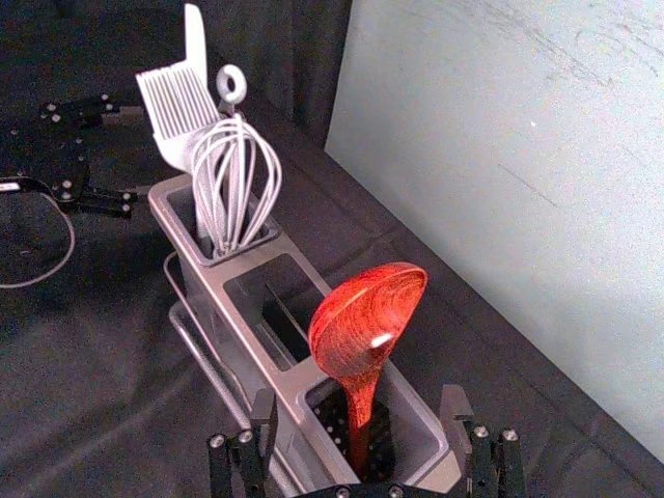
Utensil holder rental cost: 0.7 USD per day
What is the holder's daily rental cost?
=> The rental cost is 0.7 USD per day.
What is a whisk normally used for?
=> It is used for beating or mixing ingredients such as eggs or cream.
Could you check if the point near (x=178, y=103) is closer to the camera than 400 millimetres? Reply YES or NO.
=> YES.
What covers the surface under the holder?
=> The surface is covered with dark fabric.
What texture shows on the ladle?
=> Streaky wood grain
